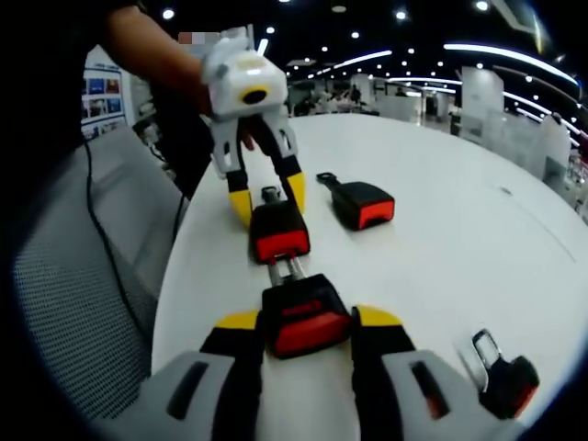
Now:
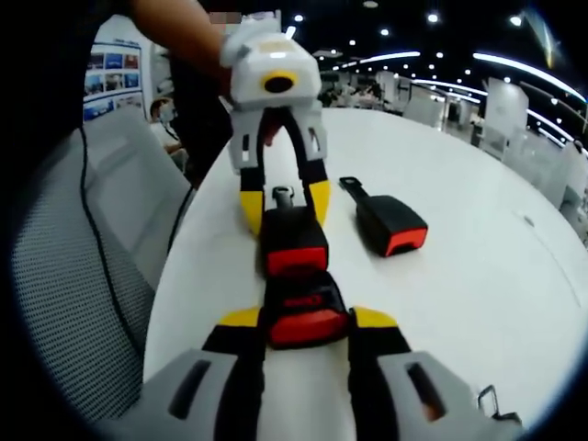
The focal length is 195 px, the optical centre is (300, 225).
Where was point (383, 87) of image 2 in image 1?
[359, 90]
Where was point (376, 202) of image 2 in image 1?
[347, 187]
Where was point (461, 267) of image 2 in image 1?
[436, 234]
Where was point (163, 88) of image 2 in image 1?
[144, 111]
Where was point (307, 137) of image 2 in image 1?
[279, 138]
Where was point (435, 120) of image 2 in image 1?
[411, 115]
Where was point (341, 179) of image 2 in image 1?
[318, 175]
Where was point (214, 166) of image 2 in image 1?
[202, 179]
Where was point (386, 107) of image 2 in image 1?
[363, 109]
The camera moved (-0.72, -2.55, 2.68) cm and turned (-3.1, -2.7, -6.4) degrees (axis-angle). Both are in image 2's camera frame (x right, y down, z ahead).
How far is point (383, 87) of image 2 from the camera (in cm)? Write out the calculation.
In image 1: (359, 90)
Lens distortion: too large to triangulate
Estimated depth ≈ 409.6 cm
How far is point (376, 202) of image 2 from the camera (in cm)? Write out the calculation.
In image 1: (347, 187)
Lens distortion: small
Corrected for the turn = (347, 187) rotated by (3.1, 2.7, 6.4) degrees = (362, 182)
Disparity in y = 182 - 202 = -20 px
Pixels from centre = 182 - 225 = -43 px
Depth = (focal length * move down - pixels from centre * move ahead) / disparity = (195 * (-2.55) - (-43) * 2.68) / (-20) = (-497.25 - (-115.24)) / (-20) = -382.01 / (-20) = 19.1 cm
